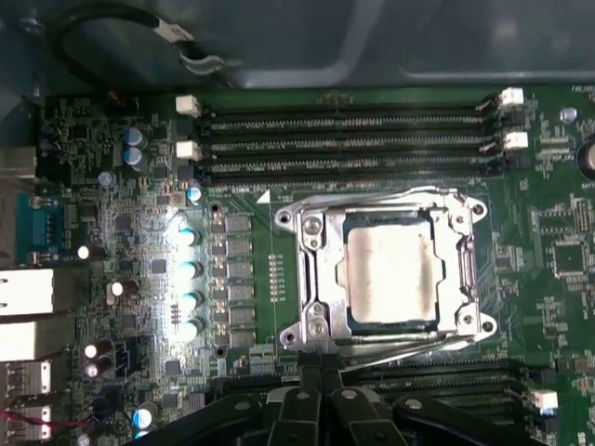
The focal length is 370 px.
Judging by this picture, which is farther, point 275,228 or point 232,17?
point 275,228

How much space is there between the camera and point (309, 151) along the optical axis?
0.177m

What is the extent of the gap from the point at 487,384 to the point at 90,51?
224 mm

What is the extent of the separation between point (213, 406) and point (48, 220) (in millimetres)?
120

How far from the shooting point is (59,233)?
0.552 feet

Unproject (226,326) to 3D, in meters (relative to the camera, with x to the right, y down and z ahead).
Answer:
(-0.033, 0.046, 0.170)

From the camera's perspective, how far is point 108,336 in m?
0.167

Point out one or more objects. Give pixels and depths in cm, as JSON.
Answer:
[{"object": "motherboard", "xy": [122, 232], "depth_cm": 17.2}, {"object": "cpu", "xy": [390, 279], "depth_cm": 16.8}]

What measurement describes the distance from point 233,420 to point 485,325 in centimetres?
13.5

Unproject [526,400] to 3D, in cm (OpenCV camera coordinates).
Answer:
(10.2, 7.8, 16.2)

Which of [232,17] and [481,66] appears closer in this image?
[232,17]

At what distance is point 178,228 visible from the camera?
0.173 metres

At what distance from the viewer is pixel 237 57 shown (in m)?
0.160

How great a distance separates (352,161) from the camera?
17.8cm

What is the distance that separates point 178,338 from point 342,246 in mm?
86

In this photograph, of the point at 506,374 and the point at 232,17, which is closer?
the point at 232,17

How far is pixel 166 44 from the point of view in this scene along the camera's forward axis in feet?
0.468

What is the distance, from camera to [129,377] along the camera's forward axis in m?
0.166
